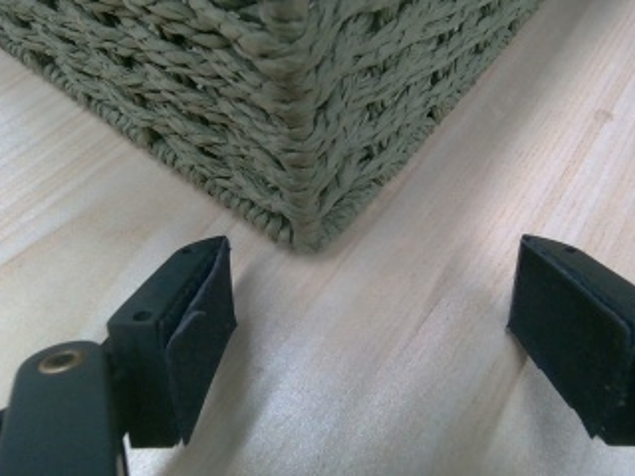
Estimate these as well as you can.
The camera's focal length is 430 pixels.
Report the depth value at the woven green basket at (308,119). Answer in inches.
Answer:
3.2
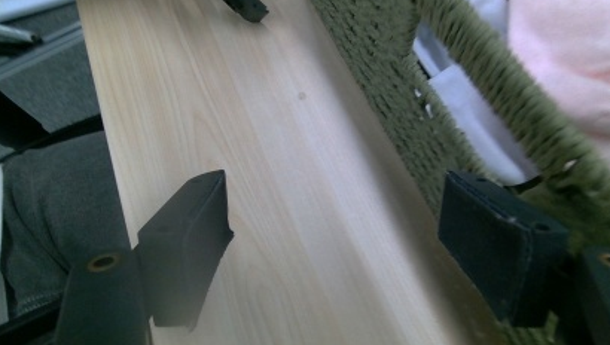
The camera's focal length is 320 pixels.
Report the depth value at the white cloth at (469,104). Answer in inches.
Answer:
7.6
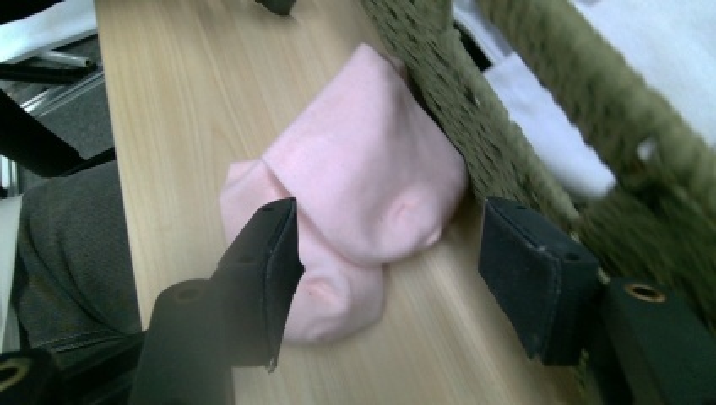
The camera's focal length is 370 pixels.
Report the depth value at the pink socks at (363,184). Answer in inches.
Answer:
6.7
